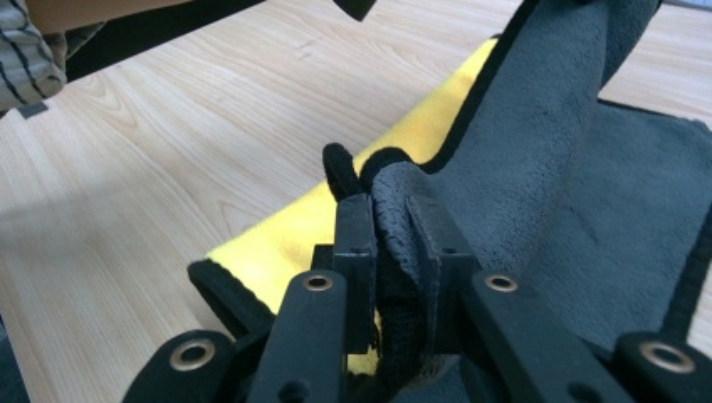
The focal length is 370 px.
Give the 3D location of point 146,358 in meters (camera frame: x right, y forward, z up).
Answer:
(-0.103, 0.179, -0.078)

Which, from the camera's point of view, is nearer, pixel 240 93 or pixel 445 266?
pixel 445 266

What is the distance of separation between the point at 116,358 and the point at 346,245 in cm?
17.0

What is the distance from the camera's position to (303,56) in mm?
375

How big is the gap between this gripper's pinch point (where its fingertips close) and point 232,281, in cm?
9.6

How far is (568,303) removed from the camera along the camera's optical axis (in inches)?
6.91

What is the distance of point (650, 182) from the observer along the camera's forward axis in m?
0.222

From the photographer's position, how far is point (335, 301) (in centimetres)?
6.3

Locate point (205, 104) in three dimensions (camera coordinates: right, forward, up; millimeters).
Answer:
(-135, 330, 87)

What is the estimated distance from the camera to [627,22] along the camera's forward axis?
0.199 metres

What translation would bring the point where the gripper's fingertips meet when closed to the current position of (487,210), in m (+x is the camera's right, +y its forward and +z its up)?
(0.041, 0.023, 0.003)

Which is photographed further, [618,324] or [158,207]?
[158,207]

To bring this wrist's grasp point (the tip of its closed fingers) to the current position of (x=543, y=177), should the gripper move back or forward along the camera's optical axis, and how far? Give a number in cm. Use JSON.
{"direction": "forward", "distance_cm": 3.9}

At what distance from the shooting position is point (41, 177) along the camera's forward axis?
0.280 meters

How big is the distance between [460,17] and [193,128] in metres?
0.308

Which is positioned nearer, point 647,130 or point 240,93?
point 647,130

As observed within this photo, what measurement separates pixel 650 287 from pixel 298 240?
175 mm

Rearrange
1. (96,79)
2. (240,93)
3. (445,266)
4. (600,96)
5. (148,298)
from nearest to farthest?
(445,266), (148,298), (600,96), (240,93), (96,79)

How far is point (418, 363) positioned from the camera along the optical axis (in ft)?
0.262

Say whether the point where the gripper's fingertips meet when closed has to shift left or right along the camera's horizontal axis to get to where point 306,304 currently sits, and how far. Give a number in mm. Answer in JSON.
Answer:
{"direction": "left", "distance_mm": 17}

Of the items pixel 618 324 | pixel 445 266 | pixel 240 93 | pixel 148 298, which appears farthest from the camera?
pixel 240 93

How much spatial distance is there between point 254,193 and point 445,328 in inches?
7.71

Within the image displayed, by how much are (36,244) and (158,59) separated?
0.247 meters

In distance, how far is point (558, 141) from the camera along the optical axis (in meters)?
0.165

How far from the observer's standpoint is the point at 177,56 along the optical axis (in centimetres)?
40.2

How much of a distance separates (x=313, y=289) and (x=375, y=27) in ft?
1.313

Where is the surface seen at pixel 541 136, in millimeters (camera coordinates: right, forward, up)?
(85, 166, 29)
